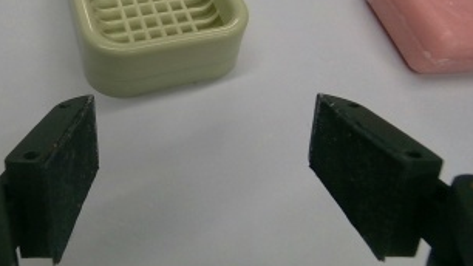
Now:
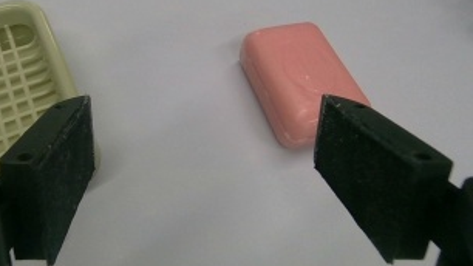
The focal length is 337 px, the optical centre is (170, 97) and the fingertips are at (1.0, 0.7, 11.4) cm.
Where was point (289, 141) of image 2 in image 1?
[428, 61]
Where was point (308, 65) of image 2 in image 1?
out of view
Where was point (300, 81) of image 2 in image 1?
[444, 5]
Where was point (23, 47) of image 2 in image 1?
out of view
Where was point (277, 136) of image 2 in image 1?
[408, 62]
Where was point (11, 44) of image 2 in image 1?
out of view
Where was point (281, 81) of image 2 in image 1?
[423, 4]
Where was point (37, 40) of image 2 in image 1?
out of view
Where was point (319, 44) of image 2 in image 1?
out of view
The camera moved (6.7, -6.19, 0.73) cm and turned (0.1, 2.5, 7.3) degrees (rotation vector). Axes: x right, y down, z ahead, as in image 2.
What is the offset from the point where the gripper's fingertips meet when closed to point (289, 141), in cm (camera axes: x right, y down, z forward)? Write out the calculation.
In image 1: (428, 61)
Lens distortion: small
Without the rotation = (428, 61) rotated by (-0.1, -2.5, -7.3) degrees = (399, 32)
Shift in x = 399 − 289 = 110 px
Pixels from centre = 399 − 170 = 229 px
Depth = (focal length × move right − pixels from centre × move ahead) / shift = (337 × 6.7 − 229 × 0.73) / 110 = (2257.9 − 167.17) / 110 = 2090.73 / 110 = 19.0 cm
Right of the camera = (x − centre x) × depth / focal length = (289 − 170) × 19.0 / 337 = 6.7 cm
Down from the camera = (y − centre y) × depth / focal length = (141 − 97) × 19.0 / 337 = 2.5 cm
From the fingertips = (right, down, depth) − fingertips = (6.7, 2.5, 19.0) − (1.0, 0.7, 11.4) = (5.7, 1.8, 7.6) cm
Between the fingers? no
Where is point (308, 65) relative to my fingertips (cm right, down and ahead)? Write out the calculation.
In image 1: out of view, so can't triangulate
Estimated depth ≈ 19.9 cm
Right of the camera = (x − centre x) × depth / focal length = (308 − 170) × 19.9 / 337 = 8.1 cm
Down from the camera = (y − centre y) × depth / focal length = (65 − 97) × 19.9 / 337 = -1.9 cm
From the fingertips = (right, down, depth) − fingertips = (8.1, -1.9, 19.9) − (1.0, 0.7, 11.4) = (7.1, -2.6, 8.5) cm
Between the fingers? no
